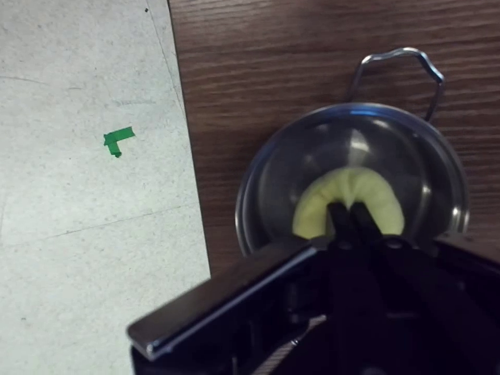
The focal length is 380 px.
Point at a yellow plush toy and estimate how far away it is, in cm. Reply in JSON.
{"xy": [348, 183], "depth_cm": 16.4}
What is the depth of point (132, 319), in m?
1.038
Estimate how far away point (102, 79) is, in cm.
84.2
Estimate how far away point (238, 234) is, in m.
0.180
